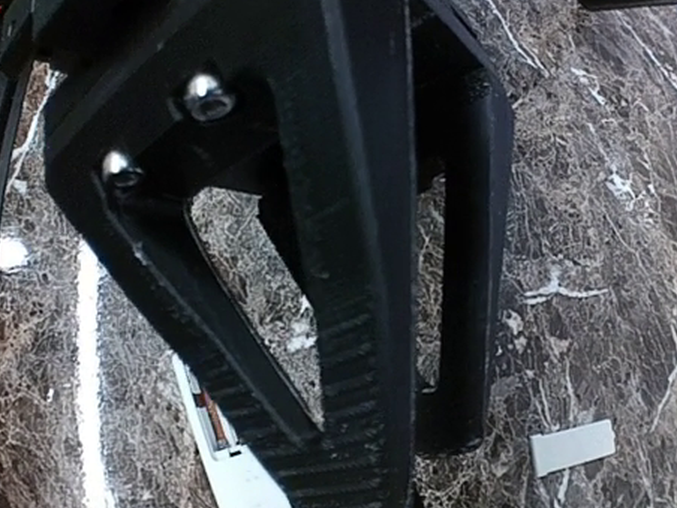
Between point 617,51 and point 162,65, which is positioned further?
point 617,51

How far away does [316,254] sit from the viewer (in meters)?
0.06

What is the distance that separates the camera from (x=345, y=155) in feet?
0.19

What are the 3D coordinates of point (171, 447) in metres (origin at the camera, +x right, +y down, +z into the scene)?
(-0.092, 0.107, 0.260)

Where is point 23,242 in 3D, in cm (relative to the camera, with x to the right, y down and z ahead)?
(-20.3, -0.6, 28.8)

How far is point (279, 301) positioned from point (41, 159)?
194 millimetres

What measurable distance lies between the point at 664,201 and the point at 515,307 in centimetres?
18.4

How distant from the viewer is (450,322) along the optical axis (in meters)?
0.09

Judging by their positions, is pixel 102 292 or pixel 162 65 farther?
pixel 102 292

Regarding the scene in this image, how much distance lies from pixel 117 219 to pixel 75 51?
0.098 ft

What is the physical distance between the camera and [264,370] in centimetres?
7.7

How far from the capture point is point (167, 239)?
3.17 inches

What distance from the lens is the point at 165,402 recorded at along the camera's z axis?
26.9cm

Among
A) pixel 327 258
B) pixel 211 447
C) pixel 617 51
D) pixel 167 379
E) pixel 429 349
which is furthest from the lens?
pixel 617 51

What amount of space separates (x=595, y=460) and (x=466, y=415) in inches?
10.43

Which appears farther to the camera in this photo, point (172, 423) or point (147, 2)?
point (172, 423)

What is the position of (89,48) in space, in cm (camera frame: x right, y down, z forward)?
(-4.2, -3.4, 7.4)

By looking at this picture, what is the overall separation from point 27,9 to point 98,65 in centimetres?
1.7

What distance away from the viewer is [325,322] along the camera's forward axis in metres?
0.07

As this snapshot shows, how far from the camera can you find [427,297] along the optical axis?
1.025 feet

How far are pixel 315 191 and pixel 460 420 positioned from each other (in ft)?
0.17

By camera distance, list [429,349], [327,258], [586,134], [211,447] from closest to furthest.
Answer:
[327,258]
[211,447]
[429,349]
[586,134]

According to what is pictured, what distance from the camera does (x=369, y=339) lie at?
6.4 cm
